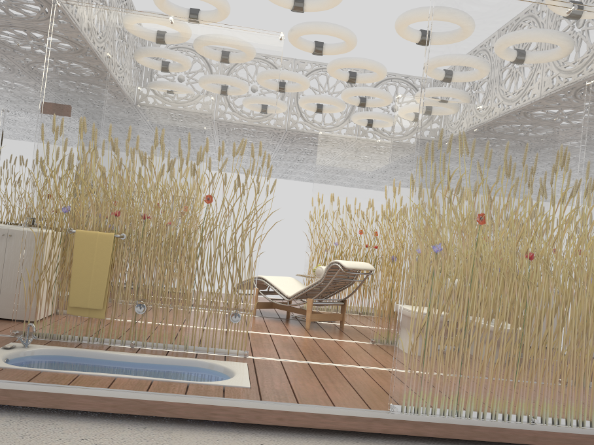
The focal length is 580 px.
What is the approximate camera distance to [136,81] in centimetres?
451

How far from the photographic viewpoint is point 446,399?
11.3ft

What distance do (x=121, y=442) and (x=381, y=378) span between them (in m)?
2.09

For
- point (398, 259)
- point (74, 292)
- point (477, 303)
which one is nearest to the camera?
point (477, 303)

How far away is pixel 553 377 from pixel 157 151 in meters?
3.19

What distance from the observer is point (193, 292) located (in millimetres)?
4522

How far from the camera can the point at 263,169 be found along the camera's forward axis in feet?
15.1

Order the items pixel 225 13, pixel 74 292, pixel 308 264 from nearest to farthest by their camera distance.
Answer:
pixel 74 292 < pixel 225 13 < pixel 308 264

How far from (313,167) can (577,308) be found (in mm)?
10571

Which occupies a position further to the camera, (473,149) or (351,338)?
(351,338)

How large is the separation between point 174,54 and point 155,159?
33.2 inches

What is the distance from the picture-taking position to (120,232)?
4.47 meters

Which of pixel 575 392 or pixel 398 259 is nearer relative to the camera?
pixel 575 392

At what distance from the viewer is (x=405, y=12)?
5.15 meters

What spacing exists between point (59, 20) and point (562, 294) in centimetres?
408

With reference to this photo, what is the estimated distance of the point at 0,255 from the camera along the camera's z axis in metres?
5.01

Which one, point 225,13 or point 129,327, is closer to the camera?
point 129,327

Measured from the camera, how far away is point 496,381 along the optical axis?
3.48 metres

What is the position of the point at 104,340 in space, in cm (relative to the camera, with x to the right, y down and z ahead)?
(-147, 90, 443)

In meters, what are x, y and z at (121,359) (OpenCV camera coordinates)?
(-1.27, 0.99, 4.18)

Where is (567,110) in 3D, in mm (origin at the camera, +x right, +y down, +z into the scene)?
(1667, -689, 3579)

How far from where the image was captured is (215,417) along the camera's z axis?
10.9ft

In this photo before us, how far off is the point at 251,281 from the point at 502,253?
1942 millimetres
